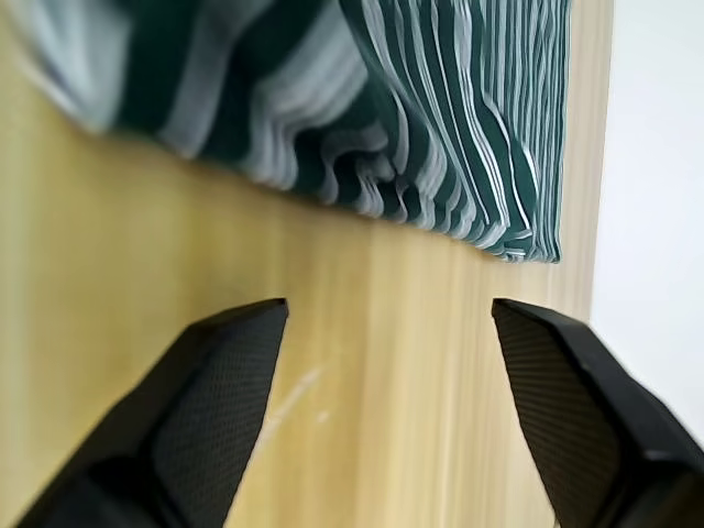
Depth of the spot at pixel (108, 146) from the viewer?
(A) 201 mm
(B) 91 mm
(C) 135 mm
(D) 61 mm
B
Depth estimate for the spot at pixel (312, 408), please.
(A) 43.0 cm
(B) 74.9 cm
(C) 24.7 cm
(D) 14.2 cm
D
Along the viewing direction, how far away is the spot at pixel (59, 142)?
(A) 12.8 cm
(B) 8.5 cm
B
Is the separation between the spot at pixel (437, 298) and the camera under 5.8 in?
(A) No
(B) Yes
A
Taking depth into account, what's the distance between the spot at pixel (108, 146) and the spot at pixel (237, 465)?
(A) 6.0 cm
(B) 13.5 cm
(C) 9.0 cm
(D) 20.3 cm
C
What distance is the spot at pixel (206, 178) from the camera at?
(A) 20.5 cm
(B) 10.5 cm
B
